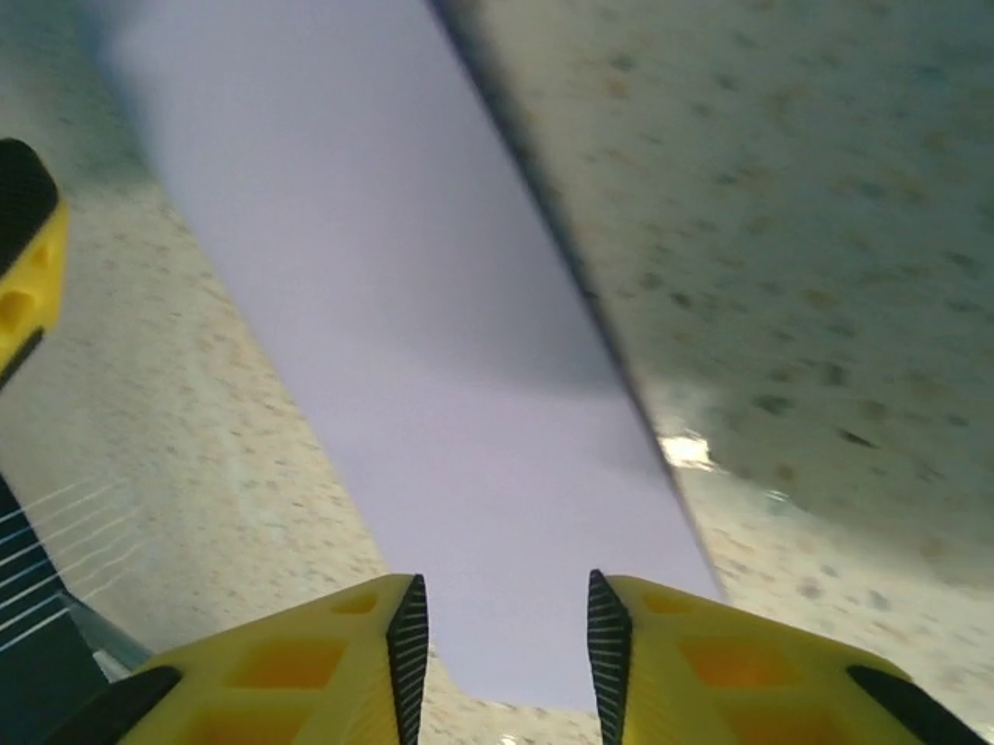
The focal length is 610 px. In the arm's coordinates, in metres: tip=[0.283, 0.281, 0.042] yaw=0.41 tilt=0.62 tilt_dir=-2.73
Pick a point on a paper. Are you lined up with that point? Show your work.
Paper: at (330, 155)
Spot straight below the gripper: (611, 489)
Error right in the image ~ -0.068 m
Error up in the image ~ 0.059 m
Image right, in the arm's axes = (cos(yaw), sin(yaw)) = (cos(0.41), sin(0.41)) = (0.917, 0.399)
Image up, in the arm's axes = (-sin(yaw), cos(yaw)) = (-0.399, 0.917)
Move = error right * image right + error up * image up = -0.068 * (0.917, 0.399) + 0.059 * (-0.399, 0.917) = (-0.086, 0.027) m
Target = tip + move = (0.283, 0.281) + (-0.086, 0.027) = (0.197, 0.308) m
Length of the move = sqrt((-0.086)**2 + 0.027**2) = 0.090 m
Lined up (within 0.02 m)? 0.090 >= 0.02, so no
